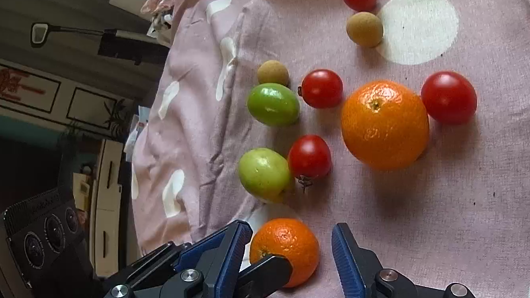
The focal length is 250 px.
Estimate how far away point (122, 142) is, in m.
1.821
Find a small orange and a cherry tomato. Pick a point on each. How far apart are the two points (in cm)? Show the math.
Small orange: at (288, 237), depth ≈ 13.3 cm
Cherry tomato: at (449, 97), depth ≈ 9.5 cm
Difference in the image plane ≈ 10.5 cm
Depth difference = 13.3 - 9.5 = 3.8 cm
Distance = √(difference in the image plane² + depth difference²) = √(10.5² + 3.8²) = 11.2 cm
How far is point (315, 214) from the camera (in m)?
0.159
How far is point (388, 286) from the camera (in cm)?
7.0
